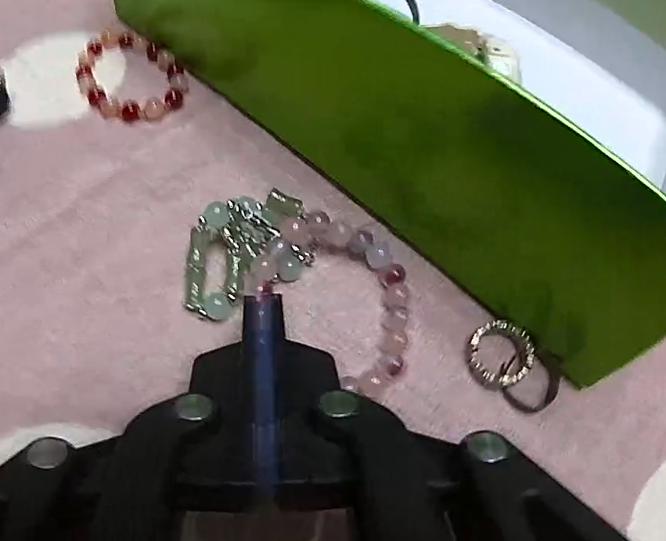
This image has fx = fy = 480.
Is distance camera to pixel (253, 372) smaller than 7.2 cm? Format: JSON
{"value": false}

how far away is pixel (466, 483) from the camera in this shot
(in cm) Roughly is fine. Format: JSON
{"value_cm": 8}

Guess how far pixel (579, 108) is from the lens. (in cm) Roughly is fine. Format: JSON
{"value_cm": 22}

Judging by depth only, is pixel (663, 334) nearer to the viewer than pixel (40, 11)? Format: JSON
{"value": true}

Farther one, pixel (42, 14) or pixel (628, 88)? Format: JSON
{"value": "pixel (628, 88)"}

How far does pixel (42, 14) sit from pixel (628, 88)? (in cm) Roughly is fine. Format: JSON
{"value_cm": 36}

